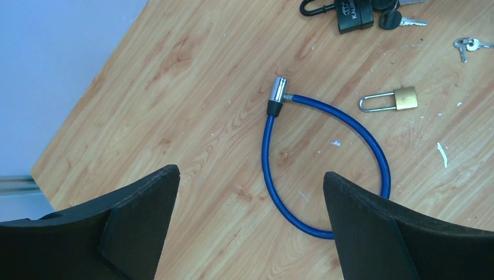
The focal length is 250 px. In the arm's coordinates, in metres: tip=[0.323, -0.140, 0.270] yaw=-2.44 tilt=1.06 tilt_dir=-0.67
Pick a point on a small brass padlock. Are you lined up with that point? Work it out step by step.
Small brass padlock: at (405, 93)
Spot straight below the gripper: (306, 179)
Offset right in the picture: about 0.139 m
Offset up in the picture: about 0.120 m
Picture right, in the arm's axes = (cos(yaw), sin(yaw)) = (cos(-2.44), sin(-2.44)) = (-0.764, -0.645)
Picture up, in the arm's axes = (-sin(yaw), cos(yaw)) = (0.645, -0.764)
Move = offset right * picture right + offset up * picture up = 0.139 * (-0.764, -0.645) + 0.120 * (0.645, -0.764) = (-0.029, -0.181) m
Goal = tip + move = (0.323, -0.140) + (-0.029, -0.181) = (0.294, -0.321) m
Distance to move = sqrt((-0.029)^2 + (-0.181)^2) = 0.183 m
Lined up (within 0.02 m)? 0.183 >= 0.02, so no
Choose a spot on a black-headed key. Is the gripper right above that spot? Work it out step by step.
Black-headed key: at (391, 20)
Spot straight below the gripper: (306, 179)
Offset right in the picture: about 0.129 m
Offset up in the picture: about 0.232 m
Picture right, in the arm's axes = (cos(yaw), sin(yaw)) = (cos(-2.44), sin(-2.44)) = (-0.764, -0.645)
Picture up, in the arm's axes = (-sin(yaw), cos(yaw)) = (0.645, -0.764)
Move = offset right * picture right + offset up * picture up = 0.129 * (-0.764, -0.645) + 0.232 * (0.645, -0.764) = (0.051, -0.260) m
Goal = tip + move = (0.323, -0.140) + (0.051, -0.260) = (0.374, -0.400) m
Distance to move = sqrt(0.051^2 + (-0.260)^2) = 0.265 m
Lined up (within 0.02 m)? 0.265 >= 0.02, so no
